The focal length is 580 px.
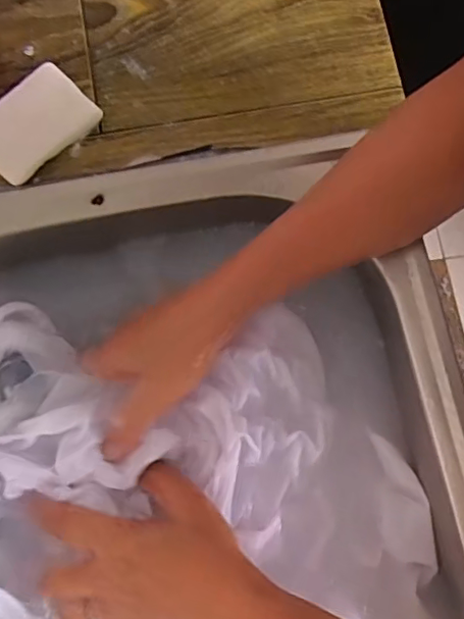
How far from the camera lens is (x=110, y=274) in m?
0.443

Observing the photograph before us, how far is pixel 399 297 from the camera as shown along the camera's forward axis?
14.69 inches

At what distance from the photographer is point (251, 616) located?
0.321 metres

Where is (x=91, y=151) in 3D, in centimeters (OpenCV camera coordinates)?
(-9.7, -11.0, 40.2)

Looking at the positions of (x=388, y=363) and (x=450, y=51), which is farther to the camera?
(x=450, y=51)

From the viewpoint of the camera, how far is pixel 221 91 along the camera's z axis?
0.410 metres

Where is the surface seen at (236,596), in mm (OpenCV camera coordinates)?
(3, 157, 325)

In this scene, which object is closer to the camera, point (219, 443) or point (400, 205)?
point (400, 205)

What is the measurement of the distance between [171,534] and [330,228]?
200mm

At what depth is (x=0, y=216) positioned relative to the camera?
1.289 feet

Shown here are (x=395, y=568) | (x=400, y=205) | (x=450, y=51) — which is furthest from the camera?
(x=450, y=51)

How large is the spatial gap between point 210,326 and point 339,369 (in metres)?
0.105

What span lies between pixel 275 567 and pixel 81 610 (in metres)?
0.124

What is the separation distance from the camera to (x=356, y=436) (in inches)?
15.74

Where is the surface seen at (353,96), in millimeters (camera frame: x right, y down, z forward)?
(88, -154, 408)

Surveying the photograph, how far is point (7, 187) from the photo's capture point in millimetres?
391

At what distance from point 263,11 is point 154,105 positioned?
11.2 centimetres

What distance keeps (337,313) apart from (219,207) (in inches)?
4.44

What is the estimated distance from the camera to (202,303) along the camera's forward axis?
36.2 cm

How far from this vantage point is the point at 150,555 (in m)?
0.343

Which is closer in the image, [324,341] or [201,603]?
[201,603]

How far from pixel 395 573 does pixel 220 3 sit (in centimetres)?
42.2

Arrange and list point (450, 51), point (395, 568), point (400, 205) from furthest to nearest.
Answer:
point (450, 51)
point (395, 568)
point (400, 205)
